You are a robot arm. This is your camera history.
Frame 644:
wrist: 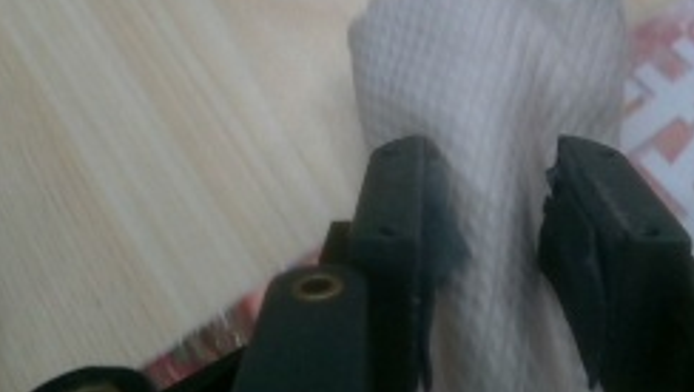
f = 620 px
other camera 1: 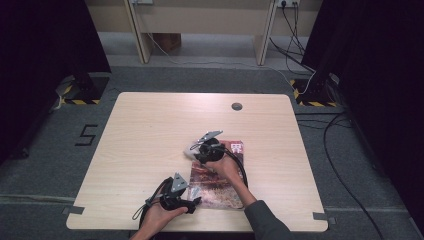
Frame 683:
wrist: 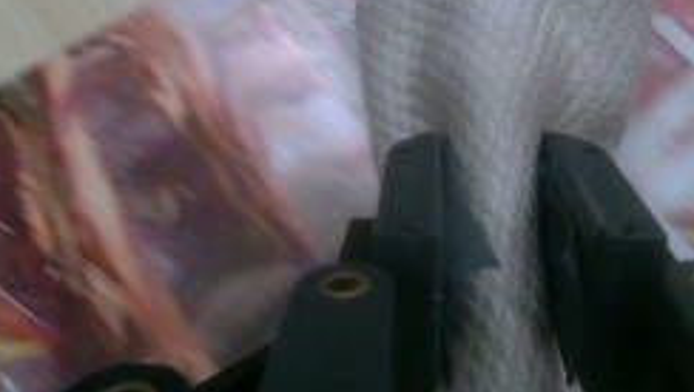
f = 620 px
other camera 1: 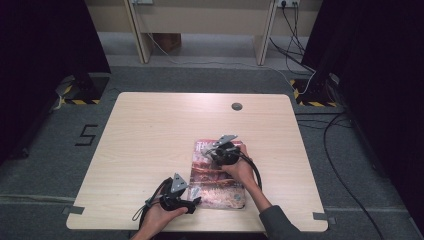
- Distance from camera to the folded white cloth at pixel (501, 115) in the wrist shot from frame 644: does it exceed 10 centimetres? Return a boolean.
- False
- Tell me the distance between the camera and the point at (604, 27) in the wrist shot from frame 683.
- Close to 8.9 centimetres.
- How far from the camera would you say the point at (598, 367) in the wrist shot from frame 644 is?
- 6.7 centimetres, roughly.
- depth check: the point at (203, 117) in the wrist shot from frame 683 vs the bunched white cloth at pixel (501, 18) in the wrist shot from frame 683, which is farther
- The point at (203, 117) in the wrist shot from frame 683, it's more distant.
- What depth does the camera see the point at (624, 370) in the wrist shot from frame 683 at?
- 6.9 centimetres from the camera.
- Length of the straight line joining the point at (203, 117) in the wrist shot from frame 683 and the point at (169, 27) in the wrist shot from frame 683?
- The distance is about 2.4 centimetres.
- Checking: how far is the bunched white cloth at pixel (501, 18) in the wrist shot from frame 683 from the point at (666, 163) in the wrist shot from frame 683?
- Around 5.4 centimetres, point to point.
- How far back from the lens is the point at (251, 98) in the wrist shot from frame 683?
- 12.6 centimetres from the camera.
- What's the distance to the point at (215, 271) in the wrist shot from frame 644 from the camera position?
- Its depth is about 13.8 centimetres.
